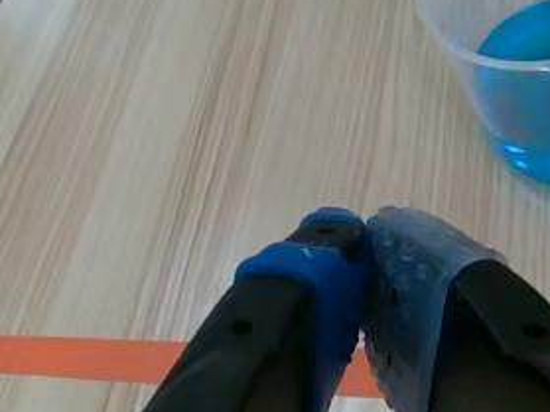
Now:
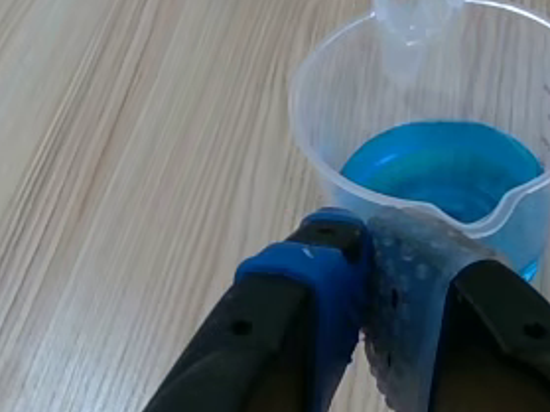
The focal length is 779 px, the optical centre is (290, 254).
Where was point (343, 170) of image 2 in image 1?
[480, 50]
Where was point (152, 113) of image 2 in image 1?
[297, 39]
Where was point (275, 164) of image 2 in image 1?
[415, 65]
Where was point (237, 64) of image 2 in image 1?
out of view
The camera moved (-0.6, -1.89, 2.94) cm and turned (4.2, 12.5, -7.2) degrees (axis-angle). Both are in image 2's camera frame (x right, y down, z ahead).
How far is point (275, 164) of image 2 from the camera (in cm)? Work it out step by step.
Same point in image 1: (415, 65)
Lens distortion: small
Corrected for the turn = (415, 65) rotated by (-4.2, -12.5, 7.2) degrees = (262, 133)
Parallax in y = 133 - 164 = -31 px
Pixels from centre = 133 - 254 = -121 px
Depth = (focal length × move down - pixels from centre × move ahead) / parallax = (779 × (-1.89) - (-121) × 2.94) / (-31) = (-1472.31 - (-355.74)) / (-31) = -1116.57 / (-31) = 36.0 cm
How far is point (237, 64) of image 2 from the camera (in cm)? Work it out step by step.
Same point in image 1: out of view, so can't triangulate
Depth ≈ 39.3 cm
